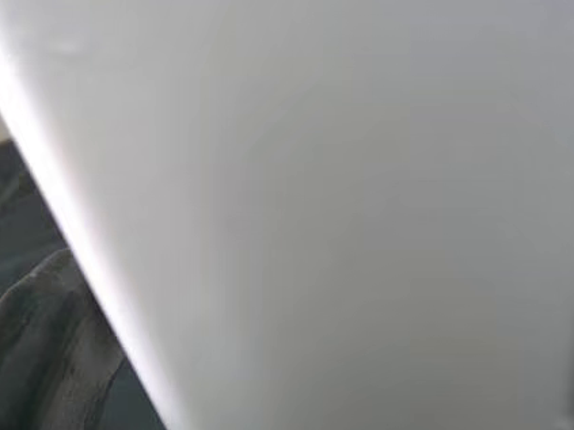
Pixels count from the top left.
(1) What depth would a depth sensor at the camera report for the surface at (162,339)? [centimeters] Number only.
Solution: 5.9
(2) Range to the surface at (175,384)? [centimeters] Number only.
Solution: 6.1
(3) How far from the camera would you say the surface at (57,413) is? [centimeters] Number only.
Solution: 6.0
(4) Please tell me the depth of the surface at (159,326) as seen from the camera. [centimeters] Number only.
Solution: 5.9
